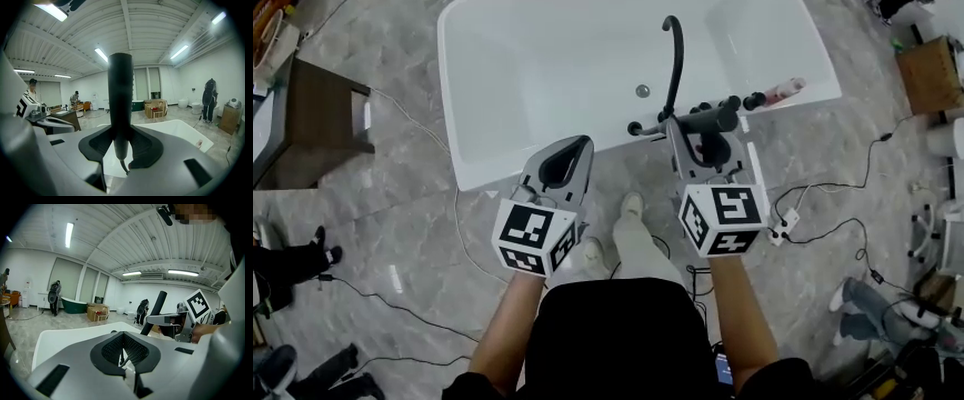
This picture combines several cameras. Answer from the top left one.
The camera sees pixel (99,79) at a depth of 3.9 meters.
Pixel (80,88) is at a depth of 4.3 meters.
Measured from the camera, pixel (86,118) is 2.6 meters away.
Pixel (96,69) has a depth from the camera of 3.7 meters.
Between the handle at (119,99) and pixel (86,118), the distance is 3.4 meters.
Along the camera's viewing axis, pixel (100,120) is 2.4 meters out.
The range offset of pixel (146,95) beyond the handle at (119,99) is 3.5 meters.
Pixel (143,108) lies at roughly 3.2 meters from the camera.
